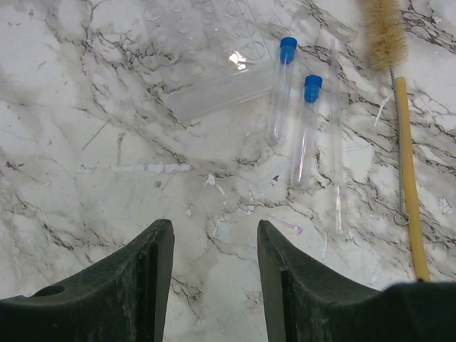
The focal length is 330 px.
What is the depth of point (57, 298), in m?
0.064
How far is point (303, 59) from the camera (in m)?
0.255
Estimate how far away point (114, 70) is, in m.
0.266
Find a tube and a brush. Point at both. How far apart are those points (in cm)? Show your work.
Tube: at (279, 111), depth ≈ 24.6 cm
Brush: at (384, 24), depth ≈ 23.8 cm
Offset across the image ≈ 9.7 cm
Depth offset = 24.6 - 23.8 = 0.8 cm
Distance = √(offset across the image² + depth offset²) = √(9.7² + 0.8²) = 9.7 cm
